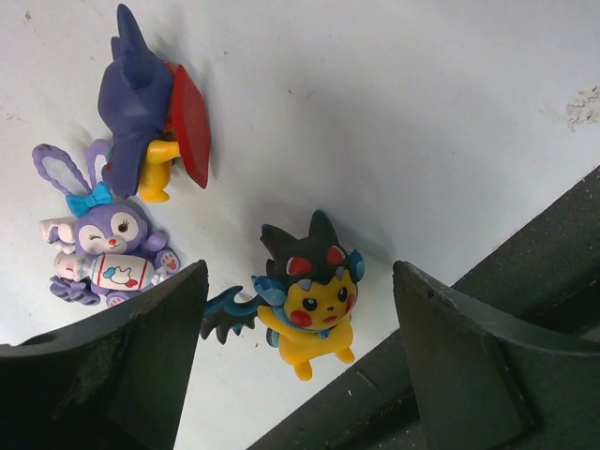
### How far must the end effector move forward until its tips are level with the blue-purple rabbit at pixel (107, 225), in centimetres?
Close to 4.1 centimetres.

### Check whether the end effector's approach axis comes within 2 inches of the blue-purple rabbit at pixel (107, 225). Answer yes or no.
No

